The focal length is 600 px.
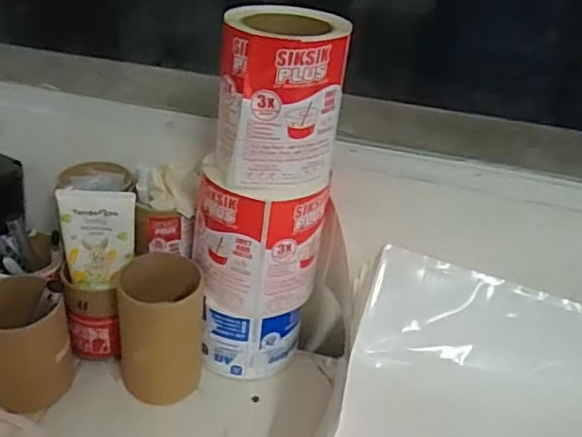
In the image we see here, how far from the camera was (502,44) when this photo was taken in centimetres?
266.1

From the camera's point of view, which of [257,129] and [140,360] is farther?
[140,360]

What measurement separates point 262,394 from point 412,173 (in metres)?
0.270

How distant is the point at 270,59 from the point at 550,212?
307 mm

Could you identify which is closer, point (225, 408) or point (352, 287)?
point (225, 408)

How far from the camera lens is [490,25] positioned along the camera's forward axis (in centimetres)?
267.3

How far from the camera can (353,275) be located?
0.664 meters

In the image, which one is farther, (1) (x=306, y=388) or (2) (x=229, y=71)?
(1) (x=306, y=388)

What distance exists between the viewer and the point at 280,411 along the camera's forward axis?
59.6cm

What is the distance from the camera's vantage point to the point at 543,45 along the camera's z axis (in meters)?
2.655

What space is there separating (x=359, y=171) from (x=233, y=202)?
0.514 ft

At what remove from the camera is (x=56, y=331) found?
21.38 inches

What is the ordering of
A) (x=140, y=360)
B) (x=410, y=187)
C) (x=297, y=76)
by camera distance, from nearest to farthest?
1. (x=297, y=76)
2. (x=140, y=360)
3. (x=410, y=187)

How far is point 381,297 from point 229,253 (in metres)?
0.179

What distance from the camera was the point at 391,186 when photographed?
61.9 centimetres

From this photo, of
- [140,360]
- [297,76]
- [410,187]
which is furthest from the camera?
[410,187]

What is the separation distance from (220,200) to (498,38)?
245.9 cm

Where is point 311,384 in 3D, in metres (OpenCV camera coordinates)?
(0.021, 0.172, 0.625)

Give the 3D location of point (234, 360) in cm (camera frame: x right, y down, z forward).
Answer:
(-5.8, 14.6, 61.0)

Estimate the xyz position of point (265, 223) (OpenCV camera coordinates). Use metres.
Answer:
(-0.023, 0.005, 0.522)

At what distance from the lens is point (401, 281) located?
2.055ft

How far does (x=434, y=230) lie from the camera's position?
629mm

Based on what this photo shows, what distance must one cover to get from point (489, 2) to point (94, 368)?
2.565m
